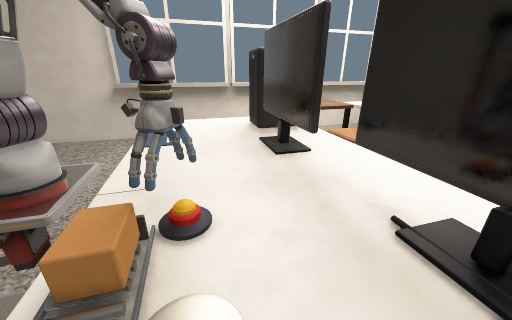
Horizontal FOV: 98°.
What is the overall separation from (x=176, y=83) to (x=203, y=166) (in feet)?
10.699

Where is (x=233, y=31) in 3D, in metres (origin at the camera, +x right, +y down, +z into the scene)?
(-0.377, -2.151, 3.746)

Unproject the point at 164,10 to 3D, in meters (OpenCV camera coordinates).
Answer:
(-1.385, -2.262, 3.386)

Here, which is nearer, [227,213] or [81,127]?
[227,213]

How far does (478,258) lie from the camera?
40.9cm

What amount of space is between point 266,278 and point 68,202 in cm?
56.0

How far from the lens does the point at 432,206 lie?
618mm

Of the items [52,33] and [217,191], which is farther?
[52,33]

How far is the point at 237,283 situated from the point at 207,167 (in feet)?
1.743

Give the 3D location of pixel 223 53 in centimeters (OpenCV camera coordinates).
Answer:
(-55.6, -182.3, 383.0)

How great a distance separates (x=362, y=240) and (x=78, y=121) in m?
4.504

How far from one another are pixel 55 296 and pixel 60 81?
431.1cm

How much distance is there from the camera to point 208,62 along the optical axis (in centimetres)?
381.4

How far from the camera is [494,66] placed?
364mm

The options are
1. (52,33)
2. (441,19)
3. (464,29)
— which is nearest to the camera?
(464,29)

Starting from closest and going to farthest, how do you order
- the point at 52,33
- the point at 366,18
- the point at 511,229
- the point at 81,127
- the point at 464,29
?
the point at 511,229, the point at 464,29, the point at 52,33, the point at 81,127, the point at 366,18

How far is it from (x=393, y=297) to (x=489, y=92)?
1.234 feet

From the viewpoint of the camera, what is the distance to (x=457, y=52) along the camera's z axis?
0.412m

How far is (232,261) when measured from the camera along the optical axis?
435 mm

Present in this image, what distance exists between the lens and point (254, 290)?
0.378 m

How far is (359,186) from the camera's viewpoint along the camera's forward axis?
724 millimetres

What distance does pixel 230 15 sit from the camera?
365.2cm

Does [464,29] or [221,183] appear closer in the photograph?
[464,29]
